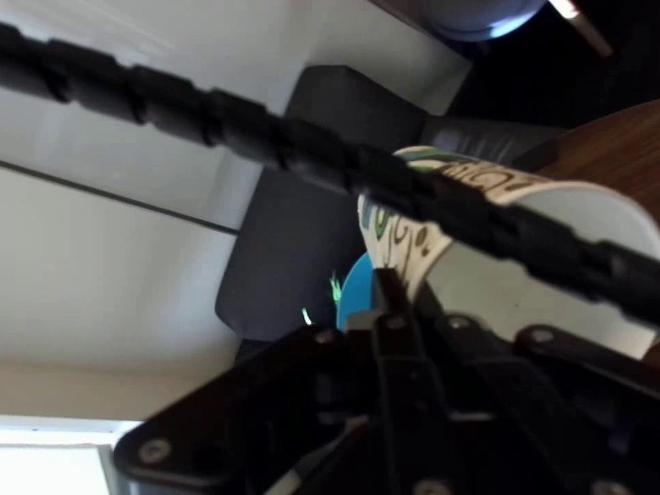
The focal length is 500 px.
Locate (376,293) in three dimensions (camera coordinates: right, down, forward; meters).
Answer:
(0.014, 0.014, 0.154)

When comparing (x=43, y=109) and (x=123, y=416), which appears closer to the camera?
(x=43, y=109)

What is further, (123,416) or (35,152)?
(123,416)

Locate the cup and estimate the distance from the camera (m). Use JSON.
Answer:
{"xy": [401, 244], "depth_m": 0.174}

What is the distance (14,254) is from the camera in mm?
1510

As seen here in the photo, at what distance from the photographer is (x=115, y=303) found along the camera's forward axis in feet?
5.635

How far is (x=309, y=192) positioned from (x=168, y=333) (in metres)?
0.780

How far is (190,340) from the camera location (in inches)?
75.53

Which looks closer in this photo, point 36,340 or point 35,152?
point 35,152

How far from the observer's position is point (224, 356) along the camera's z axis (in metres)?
2.023

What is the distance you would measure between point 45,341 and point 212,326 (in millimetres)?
575

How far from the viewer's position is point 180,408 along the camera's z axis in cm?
9.3

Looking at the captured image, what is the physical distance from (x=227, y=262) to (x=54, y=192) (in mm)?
604

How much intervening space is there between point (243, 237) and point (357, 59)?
754 millimetres

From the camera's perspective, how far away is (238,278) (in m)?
1.716

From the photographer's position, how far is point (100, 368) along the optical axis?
1.789 meters

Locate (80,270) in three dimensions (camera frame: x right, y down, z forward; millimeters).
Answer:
(-819, 76, 1617)

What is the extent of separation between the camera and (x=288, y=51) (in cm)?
168.7
